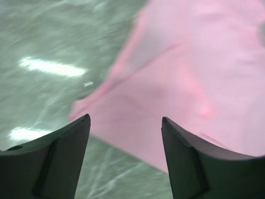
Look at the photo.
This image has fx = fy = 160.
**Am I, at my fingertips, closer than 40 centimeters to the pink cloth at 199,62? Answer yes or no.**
yes

